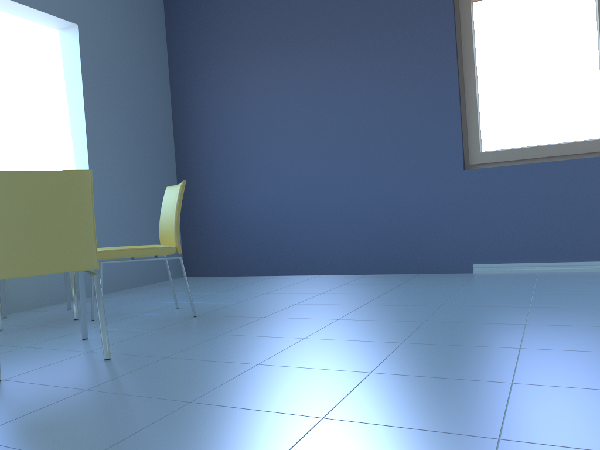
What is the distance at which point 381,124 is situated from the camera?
3813 mm

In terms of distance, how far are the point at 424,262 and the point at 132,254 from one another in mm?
2096

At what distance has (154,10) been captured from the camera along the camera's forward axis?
4.52 metres

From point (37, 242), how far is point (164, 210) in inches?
42.4

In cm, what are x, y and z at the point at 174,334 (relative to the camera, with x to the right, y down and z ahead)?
(-55, 48, 226)

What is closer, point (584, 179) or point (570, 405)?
point (570, 405)

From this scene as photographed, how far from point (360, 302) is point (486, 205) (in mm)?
1329

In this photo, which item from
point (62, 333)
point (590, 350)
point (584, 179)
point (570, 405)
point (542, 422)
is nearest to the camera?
point (542, 422)

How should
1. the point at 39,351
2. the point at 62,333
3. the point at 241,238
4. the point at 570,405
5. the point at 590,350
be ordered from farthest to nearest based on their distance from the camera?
the point at 241,238, the point at 62,333, the point at 39,351, the point at 590,350, the point at 570,405

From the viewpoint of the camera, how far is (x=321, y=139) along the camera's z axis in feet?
13.2

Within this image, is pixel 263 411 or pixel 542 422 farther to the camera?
pixel 263 411

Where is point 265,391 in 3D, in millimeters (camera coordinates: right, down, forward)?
(-96, 460, 1434)

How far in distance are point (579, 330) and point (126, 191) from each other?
3336 millimetres

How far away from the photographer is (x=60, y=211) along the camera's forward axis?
1839mm

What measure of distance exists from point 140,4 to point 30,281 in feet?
8.15

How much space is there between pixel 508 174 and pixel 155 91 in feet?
9.64

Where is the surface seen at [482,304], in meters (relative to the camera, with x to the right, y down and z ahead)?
(0.86, 0.37, 2.45)

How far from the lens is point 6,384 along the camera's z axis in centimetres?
168

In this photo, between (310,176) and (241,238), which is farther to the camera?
(241,238)

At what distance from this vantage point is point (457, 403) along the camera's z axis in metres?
1.25

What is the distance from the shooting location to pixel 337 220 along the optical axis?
158 inches

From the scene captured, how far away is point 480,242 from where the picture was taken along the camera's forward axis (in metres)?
3.55

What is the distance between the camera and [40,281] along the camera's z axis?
3385 millimetres
